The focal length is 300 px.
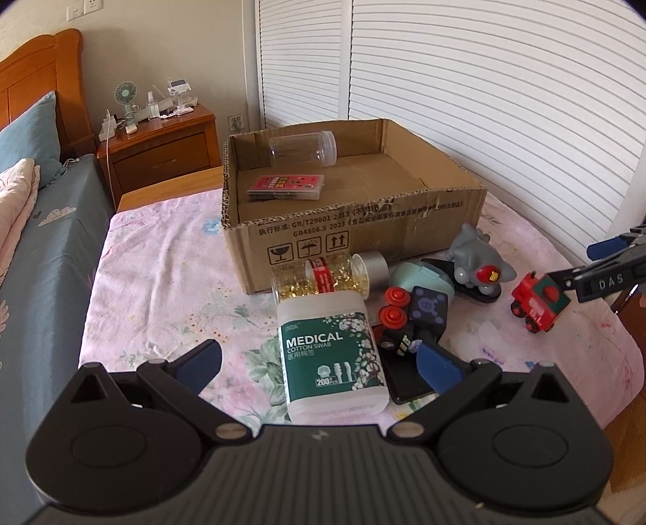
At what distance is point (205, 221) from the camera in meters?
0.353

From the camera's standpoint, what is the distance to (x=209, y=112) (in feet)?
3.236

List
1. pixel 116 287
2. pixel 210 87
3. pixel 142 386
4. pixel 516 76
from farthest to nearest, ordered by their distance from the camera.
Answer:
pixel 210 87 → pixel 516 76 → pixel 116 287 → pixel 142 386

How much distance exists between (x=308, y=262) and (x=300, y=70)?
3.403ft

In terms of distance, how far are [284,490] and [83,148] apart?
1351 mm

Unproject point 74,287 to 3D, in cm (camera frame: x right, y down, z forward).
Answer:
(-48.5, 3.3, 45.2)

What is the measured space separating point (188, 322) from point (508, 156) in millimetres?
584

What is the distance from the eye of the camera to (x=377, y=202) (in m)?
0.237

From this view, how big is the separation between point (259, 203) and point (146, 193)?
0.757 ft

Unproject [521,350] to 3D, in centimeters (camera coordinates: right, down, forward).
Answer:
(17.9, 7.1, 21.7)

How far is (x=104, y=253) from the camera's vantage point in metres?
0.317

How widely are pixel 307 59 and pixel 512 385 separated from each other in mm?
1137

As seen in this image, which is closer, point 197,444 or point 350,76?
point 197,444

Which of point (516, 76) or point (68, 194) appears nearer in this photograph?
point (516, 76)

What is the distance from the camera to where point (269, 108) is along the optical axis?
130.5 cm

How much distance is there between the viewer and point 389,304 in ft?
0.707

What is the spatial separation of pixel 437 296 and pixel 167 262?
271mm

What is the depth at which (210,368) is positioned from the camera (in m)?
0.119

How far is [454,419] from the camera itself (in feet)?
0.212

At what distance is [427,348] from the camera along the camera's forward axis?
0.124 meters

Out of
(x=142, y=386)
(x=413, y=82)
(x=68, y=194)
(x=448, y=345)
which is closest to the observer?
(x=142, y=386)

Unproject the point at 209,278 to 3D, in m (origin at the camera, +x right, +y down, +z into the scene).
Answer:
(-0.109, 0.007, 0.286)

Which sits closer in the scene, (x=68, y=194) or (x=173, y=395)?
(x=173, y=395)
